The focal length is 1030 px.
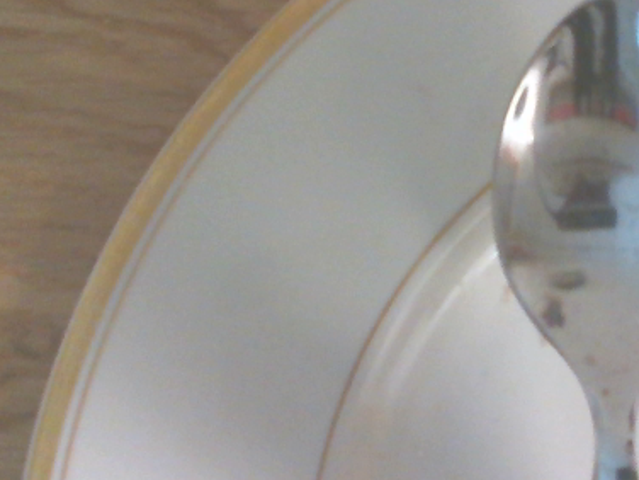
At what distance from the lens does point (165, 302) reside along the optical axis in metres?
0.17

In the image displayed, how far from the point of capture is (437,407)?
0.569ft

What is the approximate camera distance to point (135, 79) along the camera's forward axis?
0.18 meters

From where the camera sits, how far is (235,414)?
168mm

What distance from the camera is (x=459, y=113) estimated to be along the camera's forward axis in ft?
0.56

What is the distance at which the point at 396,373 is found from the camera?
0.17m

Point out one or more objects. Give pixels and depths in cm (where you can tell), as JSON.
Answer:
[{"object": "spoon", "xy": [622, 194]}, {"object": "cream plate", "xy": [255, 331], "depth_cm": 17.0}]

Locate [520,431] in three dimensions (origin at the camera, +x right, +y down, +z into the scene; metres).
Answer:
(0.034, 0.032, 0.172)

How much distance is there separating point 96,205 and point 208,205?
24 millimetres

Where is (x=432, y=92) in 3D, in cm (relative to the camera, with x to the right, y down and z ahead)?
(1.9, -2.5, 17.1)

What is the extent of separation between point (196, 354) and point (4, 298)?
3.8cm

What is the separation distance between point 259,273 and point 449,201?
0.03m

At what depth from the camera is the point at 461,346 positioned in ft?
0.57

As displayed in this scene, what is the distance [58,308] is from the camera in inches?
7.13
